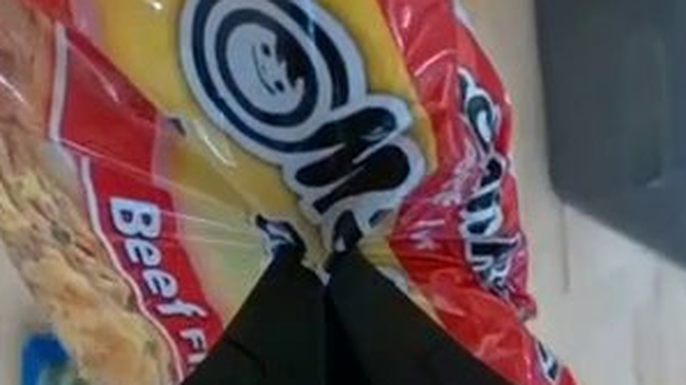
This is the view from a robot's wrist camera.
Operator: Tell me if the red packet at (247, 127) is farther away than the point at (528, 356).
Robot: nope
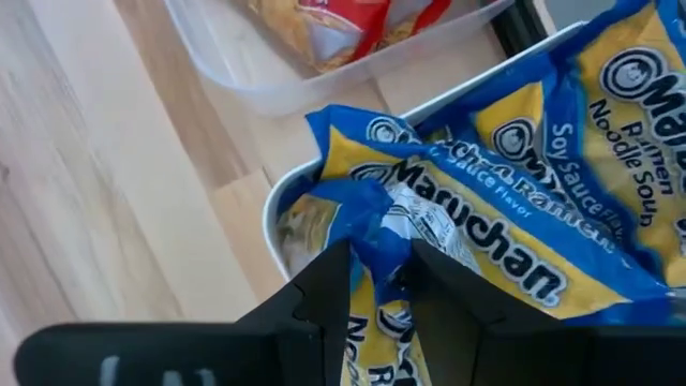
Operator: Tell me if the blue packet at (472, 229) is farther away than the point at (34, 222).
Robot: nope
